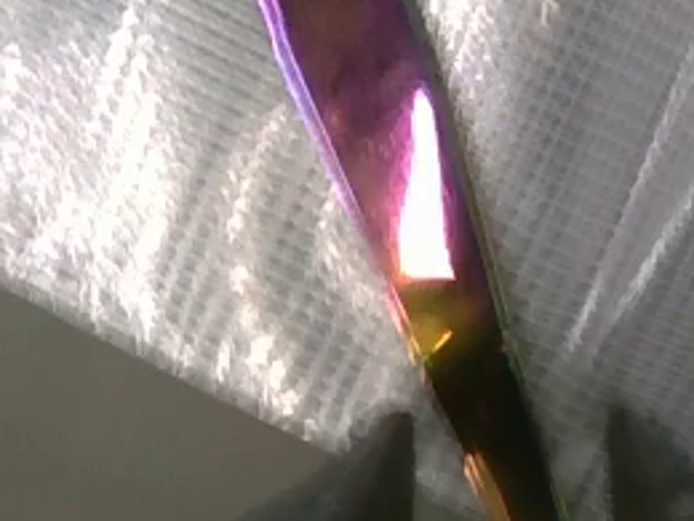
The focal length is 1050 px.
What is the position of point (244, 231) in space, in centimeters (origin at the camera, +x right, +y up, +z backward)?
(-1.4, 0.4, -15.3)

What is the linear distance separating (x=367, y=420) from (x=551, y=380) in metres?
0.028

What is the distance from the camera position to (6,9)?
0.155 meters

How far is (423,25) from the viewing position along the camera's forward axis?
0.456ft

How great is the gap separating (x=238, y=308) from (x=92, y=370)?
2.6 cm

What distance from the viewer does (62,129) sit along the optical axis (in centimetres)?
15.7

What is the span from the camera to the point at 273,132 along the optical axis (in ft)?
0.488

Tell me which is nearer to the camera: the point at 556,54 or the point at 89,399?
the point at 556,54

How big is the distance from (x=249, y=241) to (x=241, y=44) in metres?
0.027

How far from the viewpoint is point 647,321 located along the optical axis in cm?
14.1

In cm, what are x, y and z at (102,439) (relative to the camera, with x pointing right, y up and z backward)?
(-3.6, -2.7, -16.8)

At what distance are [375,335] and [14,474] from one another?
0.209 ft

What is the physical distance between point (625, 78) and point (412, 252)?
0.124 feet

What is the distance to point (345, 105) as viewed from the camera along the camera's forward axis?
14.4 centimetres

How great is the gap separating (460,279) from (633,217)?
1.00 inches

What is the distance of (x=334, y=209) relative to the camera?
0.489 feet

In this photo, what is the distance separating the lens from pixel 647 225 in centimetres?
13.8

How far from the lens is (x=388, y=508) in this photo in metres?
0.113

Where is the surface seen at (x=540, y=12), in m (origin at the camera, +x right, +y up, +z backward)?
(0.025, 0.032, -0.135)

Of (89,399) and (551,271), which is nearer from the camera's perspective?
(551,271)
